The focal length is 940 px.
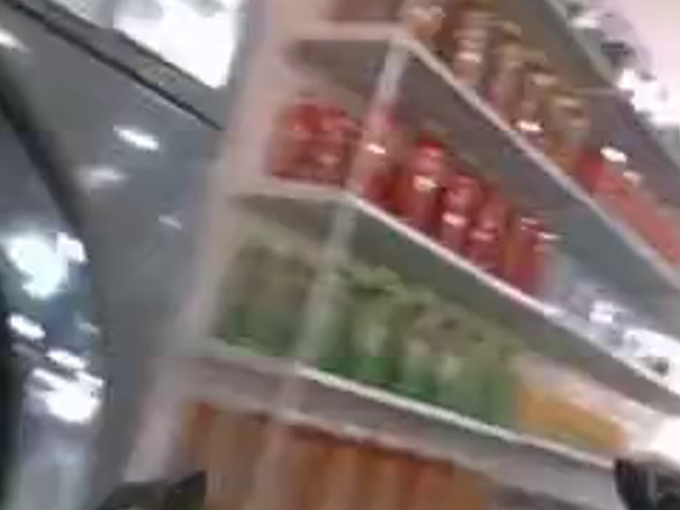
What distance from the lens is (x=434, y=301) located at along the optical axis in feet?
7.00

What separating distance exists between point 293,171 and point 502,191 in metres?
0.78

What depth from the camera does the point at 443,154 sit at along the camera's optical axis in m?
2.03

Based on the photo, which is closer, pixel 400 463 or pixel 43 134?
pixel 43 134

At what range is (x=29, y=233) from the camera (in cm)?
62.6

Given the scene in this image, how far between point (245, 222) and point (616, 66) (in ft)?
3.87

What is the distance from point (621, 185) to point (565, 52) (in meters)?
0.50

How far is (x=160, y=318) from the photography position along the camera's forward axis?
0.73 m

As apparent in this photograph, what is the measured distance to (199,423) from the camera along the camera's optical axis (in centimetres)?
179.8

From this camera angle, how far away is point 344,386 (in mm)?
1796

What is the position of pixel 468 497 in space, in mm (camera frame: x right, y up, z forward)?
(316, -589, 2273)

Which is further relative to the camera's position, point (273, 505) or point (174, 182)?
point (273, 505)

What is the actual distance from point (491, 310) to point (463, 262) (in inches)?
13.17

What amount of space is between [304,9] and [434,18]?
259mm

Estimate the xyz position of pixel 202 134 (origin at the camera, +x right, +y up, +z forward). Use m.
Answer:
(-0.103, 0.091, 0.716)

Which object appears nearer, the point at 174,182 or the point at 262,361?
the point at 174,182

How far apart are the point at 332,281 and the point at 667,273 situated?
1.60 metres

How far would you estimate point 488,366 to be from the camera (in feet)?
7.31

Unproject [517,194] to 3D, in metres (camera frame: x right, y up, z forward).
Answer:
(0.454, 0.155, 2.389)

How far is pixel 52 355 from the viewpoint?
0.66m

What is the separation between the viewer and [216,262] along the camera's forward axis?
1.83m
